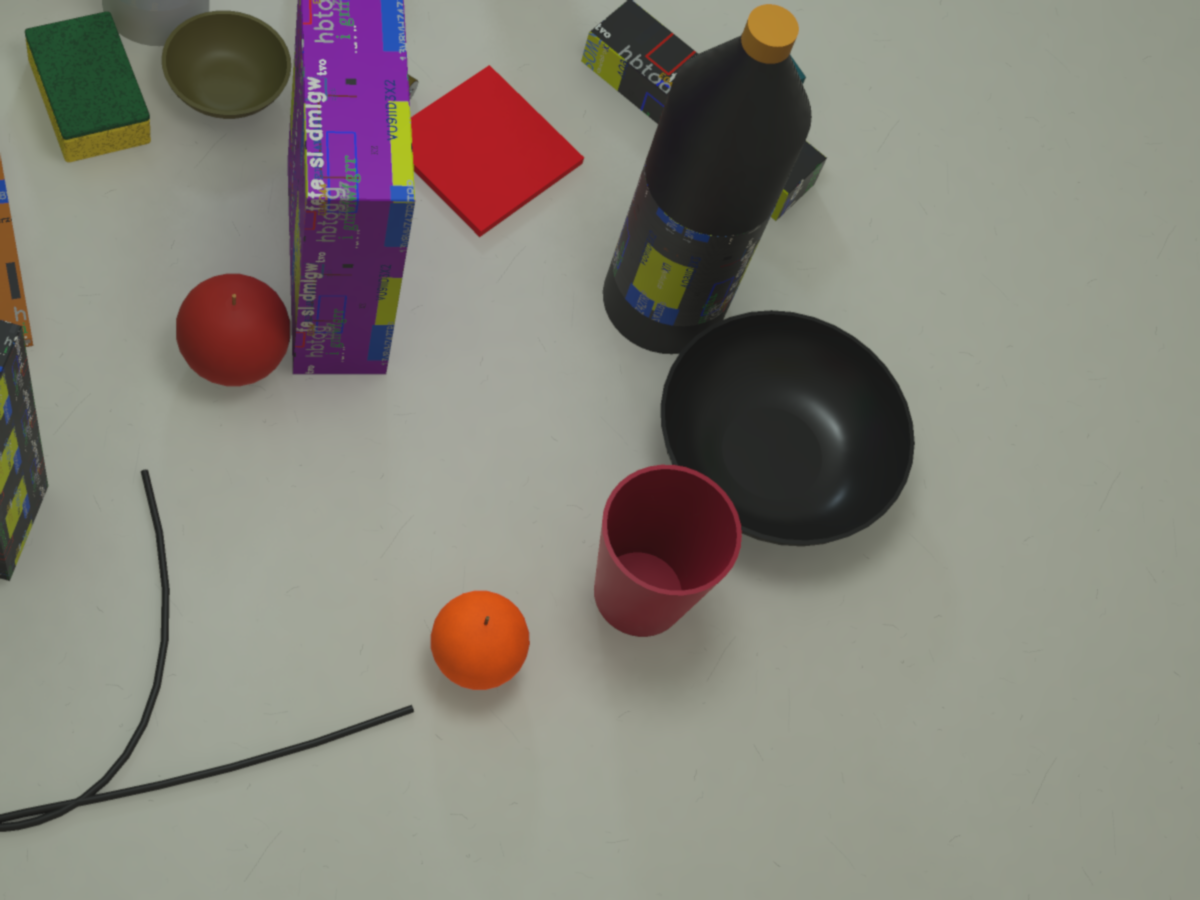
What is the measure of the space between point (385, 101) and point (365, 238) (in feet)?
0.268

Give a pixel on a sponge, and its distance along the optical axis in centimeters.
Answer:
[88, 86], 137.8 centimeters

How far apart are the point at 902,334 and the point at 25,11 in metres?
0.666

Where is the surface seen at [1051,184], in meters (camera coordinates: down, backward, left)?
(-0.201, -1.529, -0.342)

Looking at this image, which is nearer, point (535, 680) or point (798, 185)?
point (535, 680)

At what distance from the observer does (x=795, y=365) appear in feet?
4.590

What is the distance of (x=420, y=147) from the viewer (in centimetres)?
143.5

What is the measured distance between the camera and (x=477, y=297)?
139.8 cm

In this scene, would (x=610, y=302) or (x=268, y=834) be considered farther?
(x=610, y=302)

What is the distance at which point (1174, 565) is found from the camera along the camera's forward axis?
4.596 ft

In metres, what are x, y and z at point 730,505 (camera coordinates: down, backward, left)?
(0.034, -1.243, -0.080)

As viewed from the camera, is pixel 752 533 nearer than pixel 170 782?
No

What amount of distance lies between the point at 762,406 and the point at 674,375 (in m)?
0.081

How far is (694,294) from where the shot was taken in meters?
1.332

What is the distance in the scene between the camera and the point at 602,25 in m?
1.475

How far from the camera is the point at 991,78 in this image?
1.564m

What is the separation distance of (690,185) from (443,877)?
1.459 feet

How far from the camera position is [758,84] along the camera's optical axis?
116.8 centimetres

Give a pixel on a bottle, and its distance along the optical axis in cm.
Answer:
[709, 185], 122.1 cm
